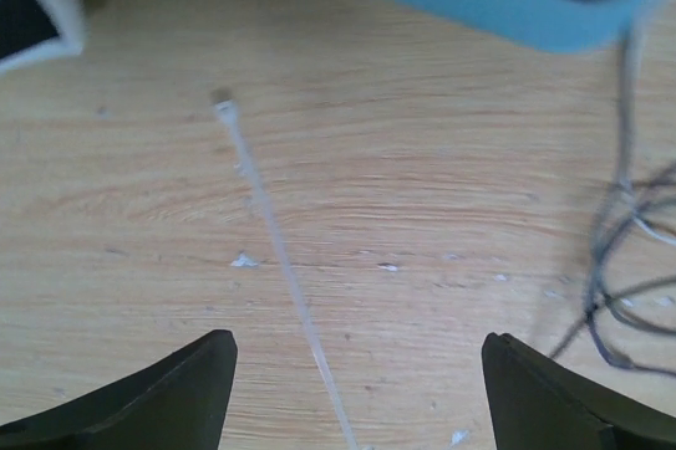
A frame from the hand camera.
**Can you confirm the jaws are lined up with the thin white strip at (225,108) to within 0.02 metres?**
No

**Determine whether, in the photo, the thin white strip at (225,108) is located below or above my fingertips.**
Above

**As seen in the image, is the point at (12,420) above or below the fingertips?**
Below

